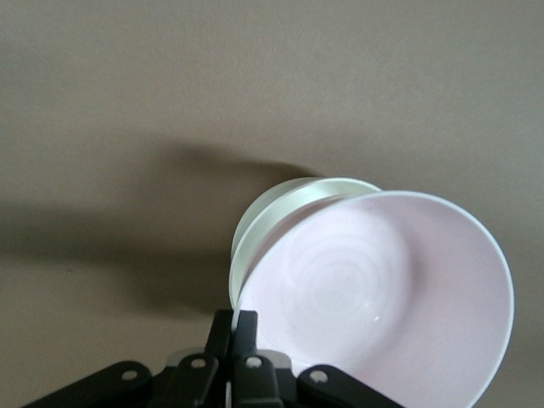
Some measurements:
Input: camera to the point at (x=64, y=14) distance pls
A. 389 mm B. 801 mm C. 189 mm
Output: C. 189 mm
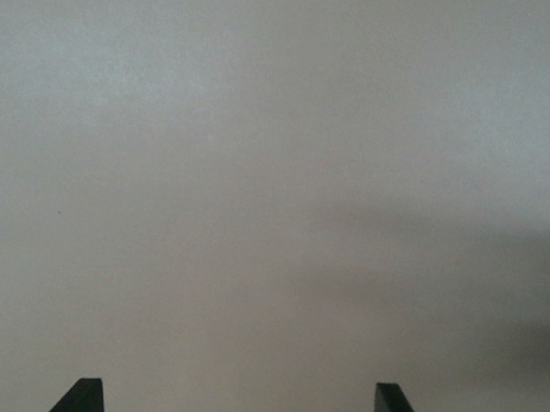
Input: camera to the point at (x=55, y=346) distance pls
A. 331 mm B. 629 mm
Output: B. 629 mm
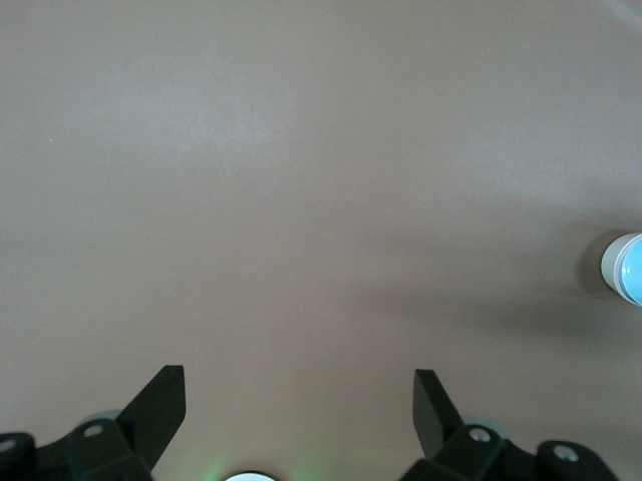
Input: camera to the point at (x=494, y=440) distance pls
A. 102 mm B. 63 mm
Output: A. 102 mm
